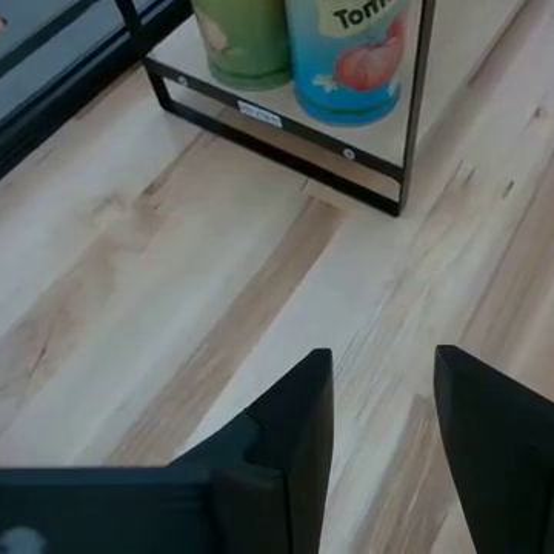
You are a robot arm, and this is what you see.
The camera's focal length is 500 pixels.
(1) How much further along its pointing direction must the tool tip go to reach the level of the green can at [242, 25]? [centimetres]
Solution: 21.9
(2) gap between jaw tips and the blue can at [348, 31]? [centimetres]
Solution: 19.9
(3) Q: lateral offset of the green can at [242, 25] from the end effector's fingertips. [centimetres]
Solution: left 6.5
